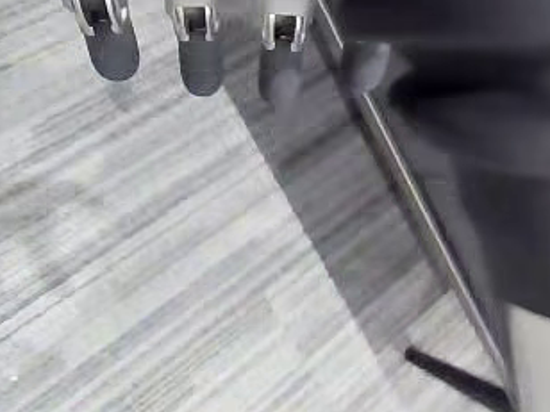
| the floor at (34, 286) z-depth | 55.7 cm |
| the point at (54, 125) camera range | 54.9 cm |
| the point at (54, 125) to the point at (413, 350) straight line | 54.5 cm |
| the point at (413, 350) depth (from camera) | 76.2 cm |
